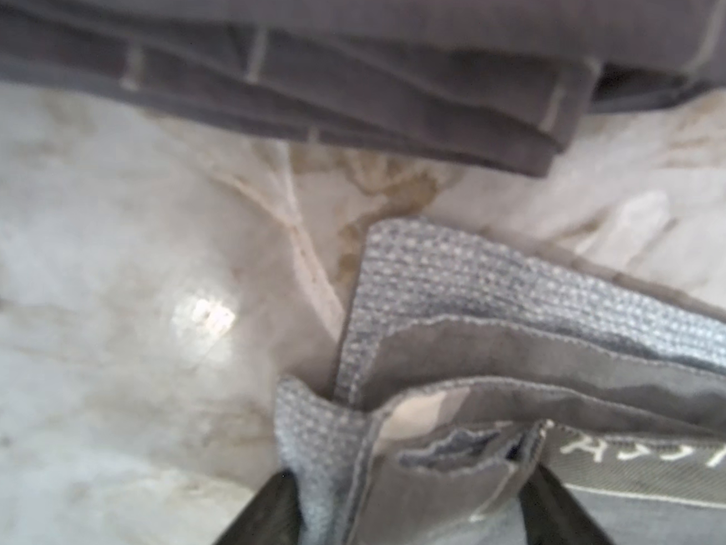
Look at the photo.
As far as I can tell, pixel (x=112, y=422) is ninety millimetres from the camera.
As far as I can tell, pixel (x=9, y=288) is seventy-eight millimetres from the camera.
As far as I can tell, pixel (x=143, y=482) is ninety-eight millimetres from the camera.
The z-distance from the camera to pixel (x=487, y=322) is seventy-six millimetres.
The depth of pixel (x=593, y=463) is eighty-four millimetres.
Pixel (x=313, y=221) is at a depth of seventy-three millimetres.
